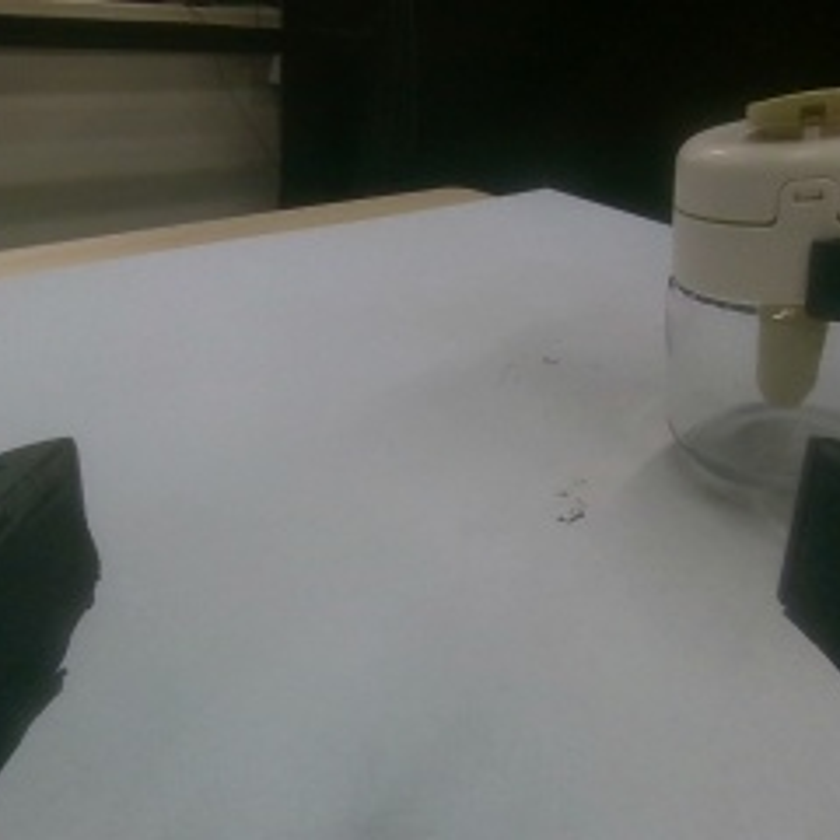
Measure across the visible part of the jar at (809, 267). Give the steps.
True size ≈ 12.6 cm
Edges: (793, 486), (823, 92)
Apparent size = √((823 − 793)² + (486 − 92)²) = 395 px
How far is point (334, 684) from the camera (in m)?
0.190
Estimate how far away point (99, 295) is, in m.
0.391
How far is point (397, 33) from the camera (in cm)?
124.7
